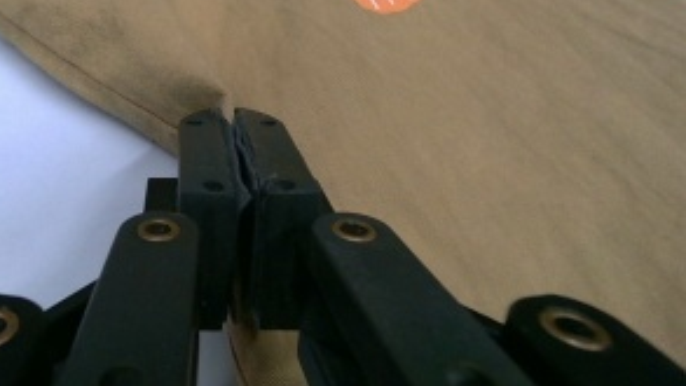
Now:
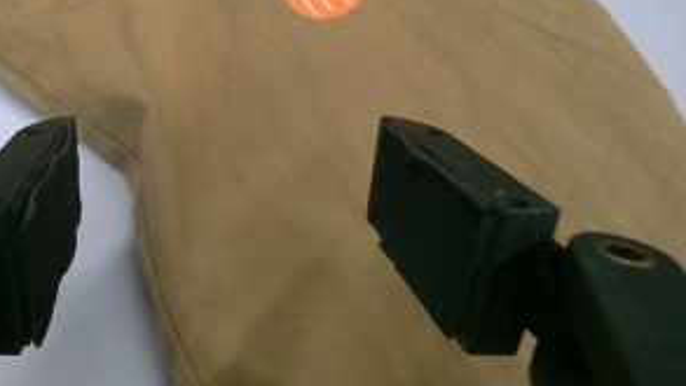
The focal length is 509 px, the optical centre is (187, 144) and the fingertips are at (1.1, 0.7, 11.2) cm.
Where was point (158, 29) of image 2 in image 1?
[203, 14]
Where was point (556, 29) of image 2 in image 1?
[645, 35]
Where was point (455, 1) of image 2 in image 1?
[527, 1]
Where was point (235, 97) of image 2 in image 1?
[286, 94]
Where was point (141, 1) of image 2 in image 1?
out of view
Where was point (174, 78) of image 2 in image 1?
[223, 71]
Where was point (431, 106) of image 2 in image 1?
[507, 114]
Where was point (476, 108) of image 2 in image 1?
[559, 119]
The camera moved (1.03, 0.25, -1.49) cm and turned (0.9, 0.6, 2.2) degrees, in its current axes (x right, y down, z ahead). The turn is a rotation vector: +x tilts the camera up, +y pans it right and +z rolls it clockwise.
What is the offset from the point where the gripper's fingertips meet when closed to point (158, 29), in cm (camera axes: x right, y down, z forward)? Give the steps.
Same point in image 1: (203, 14)
Lens distortion: small
With the camera's turn undone = (203, 14) rotated by (-0.9, -0.6, -2.2) degrees = (193, 22)
Disparity in x = 193 - 158 = 35 px
Pixels from centre = 193 - 187 = 6 px
Depth = (focal length * move right - pixels from centre * move ahead) / disparity = (509 * 1.03 - 6 * (-1.49)) / 35 = (524.27 - (-8.94)) / 35 = 533.21 / 35 = 15.2 cm
Right of the camera = (x - centre x) * depth / focal length = (158 - 187) * 15.2 / 509 = -0.9 cm
Down from the camera = (y - centre y) * depth / focal length = (29 - 144) * 15.2 / 509 = -3.4 cm
Offset = (right, down, depth) - fingertips = (-0.9, -3.4, 15.2) - (1.1, 0.7, 11.2) = (-2.0, -4.1, 4.0) cm
Between the fingers? no
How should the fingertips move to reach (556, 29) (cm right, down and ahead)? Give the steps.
Same point in image 1: (645, 35)
Lens distortion: small
With the camera's turn undone = (645, 35) rotated by (-0.9, -0.6, -2.2) degrees = (630, 27)
Disparity in x = 630 - 556 = 74 px
Pixels from centre = 630 - 187 = 443 px
Depth = (focal length * move right - pixels from centre * move ahead) / disparity = (509 * 1.03 - 443 * (-1.49)) / 74 = (524.27 - (-660.07)) / 74 = 1184.34 / 74 = 16.0 cm
Right of the camera ~ 11.8 cm
Down from the camera ~ -3.6 cm
Offset = (right, down, depth) - fingertips = (11.8, -3.6, 16.0) - (1.1, 0.7, 11.2) = (10.7, -4.3, 4.8) cm
Between the fingers? no
